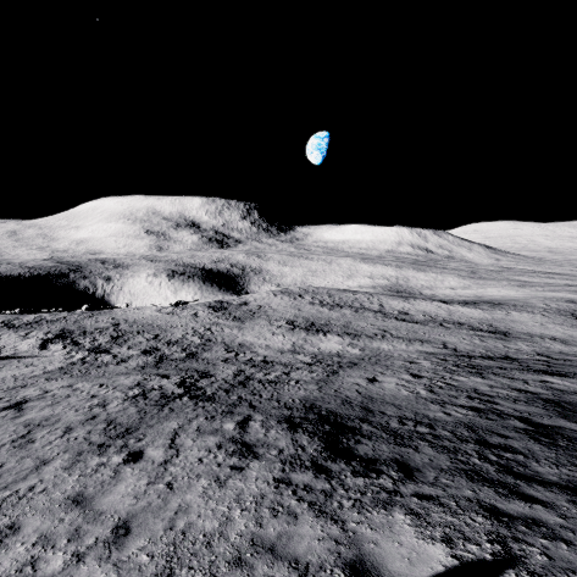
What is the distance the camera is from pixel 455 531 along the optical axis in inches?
250

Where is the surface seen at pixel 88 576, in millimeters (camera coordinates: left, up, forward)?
(2756, -4000, 5857)

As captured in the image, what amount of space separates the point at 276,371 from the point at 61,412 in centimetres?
1118

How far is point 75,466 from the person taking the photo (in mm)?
9736

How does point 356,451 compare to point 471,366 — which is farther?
point 471,366

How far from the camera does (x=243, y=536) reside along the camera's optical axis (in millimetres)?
6637

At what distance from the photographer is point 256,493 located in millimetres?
8073

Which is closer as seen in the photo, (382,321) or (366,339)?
(366,339)

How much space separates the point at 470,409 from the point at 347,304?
46.9 m

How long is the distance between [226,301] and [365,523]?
54764mm

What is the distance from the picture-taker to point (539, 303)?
7000 cm

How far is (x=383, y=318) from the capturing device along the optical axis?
50.2 metres

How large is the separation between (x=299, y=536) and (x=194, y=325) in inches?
1526

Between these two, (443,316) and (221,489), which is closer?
(221,489)

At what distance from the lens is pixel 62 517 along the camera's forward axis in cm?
746

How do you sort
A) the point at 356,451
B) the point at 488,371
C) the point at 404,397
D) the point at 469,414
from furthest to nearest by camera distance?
the point at 488,371 → the point at 404,397 → the point at 469,414 → the point at 356,451

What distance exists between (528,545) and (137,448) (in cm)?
904

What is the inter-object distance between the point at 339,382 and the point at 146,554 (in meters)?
13.6

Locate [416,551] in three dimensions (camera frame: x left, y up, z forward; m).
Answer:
(-1.92, -3.91, 5.91)

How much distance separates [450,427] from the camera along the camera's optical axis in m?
12.1

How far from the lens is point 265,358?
28.7m

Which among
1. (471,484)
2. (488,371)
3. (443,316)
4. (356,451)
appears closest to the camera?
(471,484)

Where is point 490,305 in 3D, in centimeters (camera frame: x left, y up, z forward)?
(-3426, -299, 6404)
